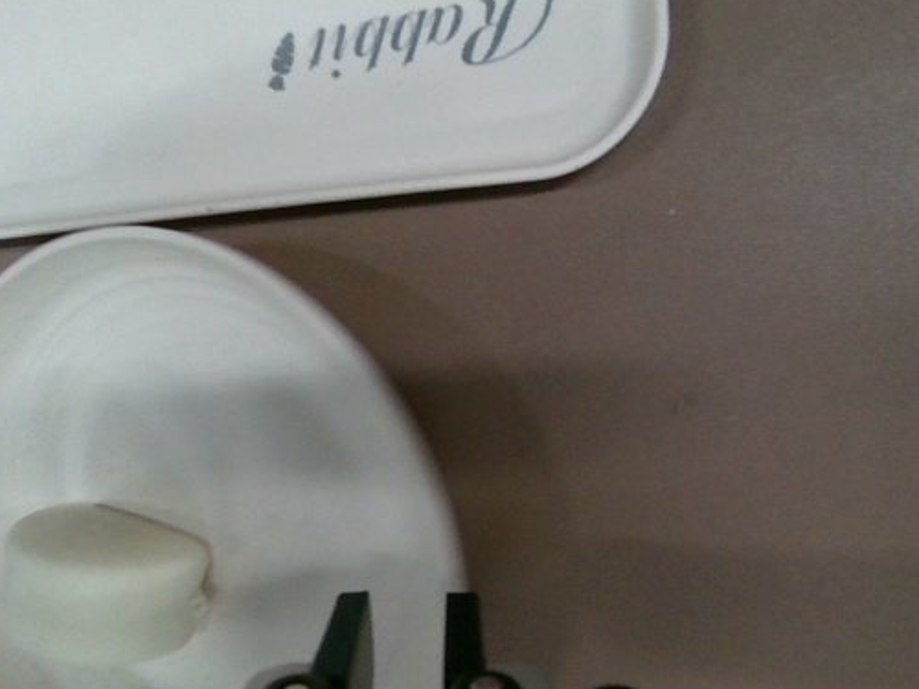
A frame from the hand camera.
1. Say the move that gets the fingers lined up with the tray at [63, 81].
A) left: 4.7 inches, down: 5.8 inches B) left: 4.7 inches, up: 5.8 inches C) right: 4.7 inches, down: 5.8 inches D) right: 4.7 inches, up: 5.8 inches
B)
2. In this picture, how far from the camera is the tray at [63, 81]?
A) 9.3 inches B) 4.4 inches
A)
